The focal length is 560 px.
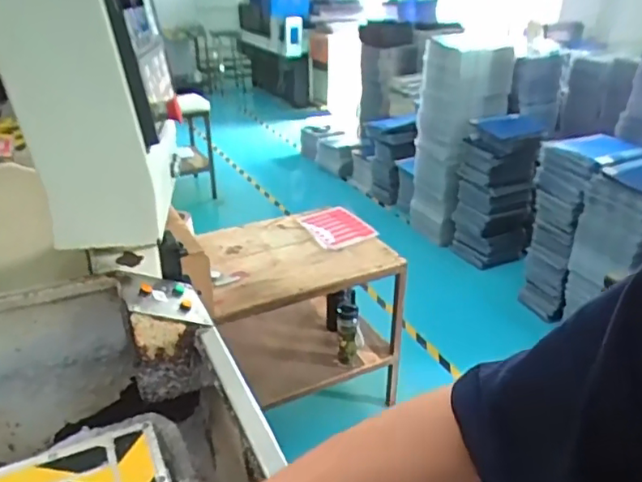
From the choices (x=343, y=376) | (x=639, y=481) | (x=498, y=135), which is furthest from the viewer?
(x=498, y=135)

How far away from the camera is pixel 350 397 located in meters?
2.064

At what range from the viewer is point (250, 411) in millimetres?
697

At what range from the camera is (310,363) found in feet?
6.326

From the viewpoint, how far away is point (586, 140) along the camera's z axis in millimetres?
2131

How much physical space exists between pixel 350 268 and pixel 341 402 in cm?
57.3

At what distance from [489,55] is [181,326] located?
2037mm

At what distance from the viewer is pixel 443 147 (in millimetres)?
2810

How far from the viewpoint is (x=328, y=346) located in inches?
80.87

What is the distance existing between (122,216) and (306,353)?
1228 millimetres

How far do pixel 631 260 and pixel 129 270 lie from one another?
177.2 centimetres

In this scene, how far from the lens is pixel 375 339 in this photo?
2062 mm

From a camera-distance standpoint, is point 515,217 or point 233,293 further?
point 515,217

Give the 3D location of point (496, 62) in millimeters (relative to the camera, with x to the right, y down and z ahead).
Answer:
(746, -760, 2391)

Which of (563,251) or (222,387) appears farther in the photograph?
(563,251)

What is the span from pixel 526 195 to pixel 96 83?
2.347 meters

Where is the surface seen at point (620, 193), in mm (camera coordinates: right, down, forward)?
(1048, -166, 1967)

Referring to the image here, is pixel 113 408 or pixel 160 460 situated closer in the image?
pixel 160 460

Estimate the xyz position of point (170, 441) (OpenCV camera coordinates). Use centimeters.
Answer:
(-20.8, 27.7, 77.7)

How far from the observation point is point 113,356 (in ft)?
3.170

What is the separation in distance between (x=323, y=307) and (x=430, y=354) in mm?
528

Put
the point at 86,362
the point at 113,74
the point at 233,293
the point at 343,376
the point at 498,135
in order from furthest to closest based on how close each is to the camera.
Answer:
the point at 498,135 > the point at 343,376 > the point at 233,293 > the point at 86,362 > the point at 113,74

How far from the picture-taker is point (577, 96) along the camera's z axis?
6.876 feet
